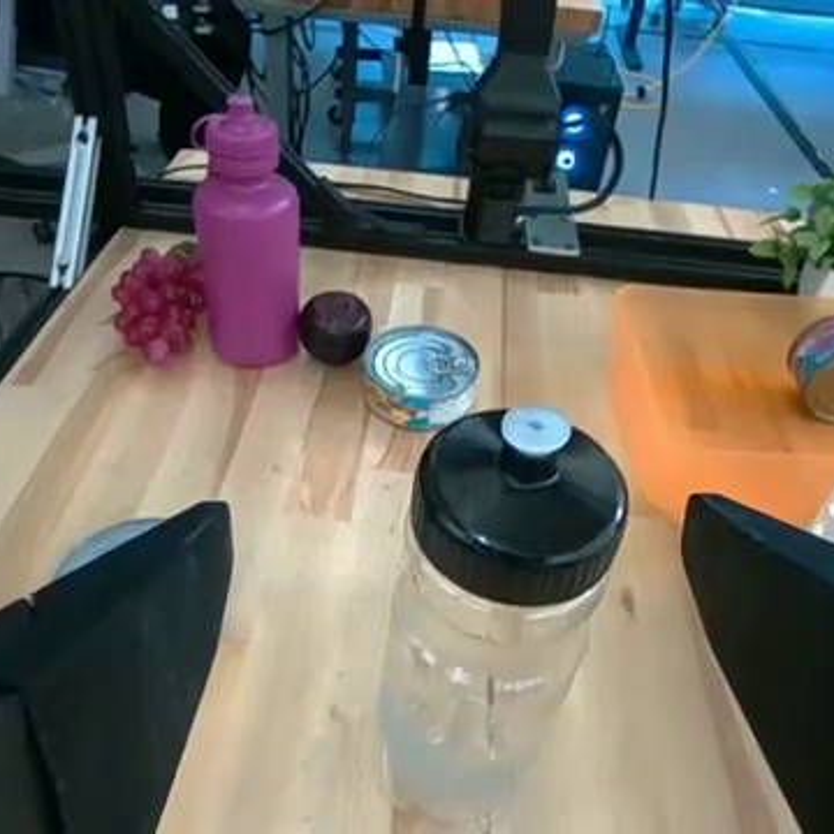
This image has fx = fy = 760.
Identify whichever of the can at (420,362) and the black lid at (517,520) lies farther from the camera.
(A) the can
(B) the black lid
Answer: (A) the can
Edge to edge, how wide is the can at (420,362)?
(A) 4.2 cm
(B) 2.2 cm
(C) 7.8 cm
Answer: (C) 7.8 cm
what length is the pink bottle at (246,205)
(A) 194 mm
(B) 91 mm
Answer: (A) 194 mm
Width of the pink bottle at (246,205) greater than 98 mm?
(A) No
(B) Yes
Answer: (A) No
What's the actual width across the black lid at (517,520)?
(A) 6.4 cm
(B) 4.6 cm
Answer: (A) 6.4 cm
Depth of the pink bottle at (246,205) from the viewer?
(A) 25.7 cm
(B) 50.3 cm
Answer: (B) 50.3 cm
